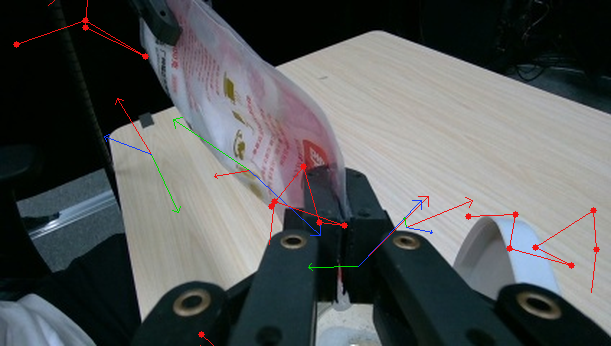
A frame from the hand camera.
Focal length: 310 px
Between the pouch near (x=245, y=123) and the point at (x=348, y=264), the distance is 100mm.
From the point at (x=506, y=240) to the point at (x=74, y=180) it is 1655mm.
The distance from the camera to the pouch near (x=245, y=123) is 158mm.
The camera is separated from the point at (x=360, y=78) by 552mm.
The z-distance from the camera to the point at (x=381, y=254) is 71mm.
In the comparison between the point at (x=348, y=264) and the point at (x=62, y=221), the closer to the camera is the point at (x=348, y=264).
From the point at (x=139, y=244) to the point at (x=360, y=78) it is 428mm.
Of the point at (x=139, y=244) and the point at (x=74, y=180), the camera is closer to the point at (x=139, y=244).
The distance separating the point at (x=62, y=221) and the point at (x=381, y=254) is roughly 1477mm.
